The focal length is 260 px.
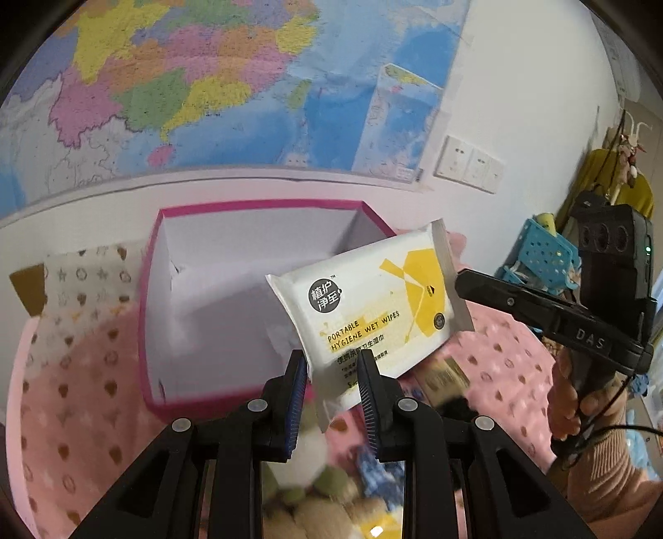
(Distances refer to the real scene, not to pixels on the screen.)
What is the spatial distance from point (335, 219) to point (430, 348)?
0.28 m

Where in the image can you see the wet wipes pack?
(365, 306)

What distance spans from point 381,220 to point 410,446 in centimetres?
32.2

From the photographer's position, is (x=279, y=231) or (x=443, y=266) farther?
(x=279, y=231)

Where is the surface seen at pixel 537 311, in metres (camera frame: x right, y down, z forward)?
(0.117, 0.011, 0.111)

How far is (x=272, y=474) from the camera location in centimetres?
15.1

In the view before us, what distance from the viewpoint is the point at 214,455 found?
60mm

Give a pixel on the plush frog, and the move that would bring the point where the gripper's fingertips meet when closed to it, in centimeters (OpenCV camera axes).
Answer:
[307, 488], offset (-2.0, 12.8, 3.4)

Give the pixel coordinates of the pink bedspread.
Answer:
(83, 415)

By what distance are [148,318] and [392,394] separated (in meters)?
0.20

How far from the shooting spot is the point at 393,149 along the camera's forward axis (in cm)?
36.0

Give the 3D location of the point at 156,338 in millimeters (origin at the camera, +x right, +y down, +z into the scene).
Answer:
(-156, 41, 184)

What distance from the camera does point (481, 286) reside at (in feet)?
0.46

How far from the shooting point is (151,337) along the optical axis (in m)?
0.17

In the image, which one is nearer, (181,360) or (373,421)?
(373,421)

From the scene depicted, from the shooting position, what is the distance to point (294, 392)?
0.289 feet

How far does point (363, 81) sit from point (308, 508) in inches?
18.91

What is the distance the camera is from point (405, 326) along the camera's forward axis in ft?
0.46

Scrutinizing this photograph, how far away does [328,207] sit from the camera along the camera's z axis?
14.10 inches

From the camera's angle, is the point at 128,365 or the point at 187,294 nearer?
the point at 128,365

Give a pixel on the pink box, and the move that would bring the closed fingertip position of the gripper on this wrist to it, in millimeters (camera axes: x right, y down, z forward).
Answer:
(149,314), offset (-156, -15, 45)
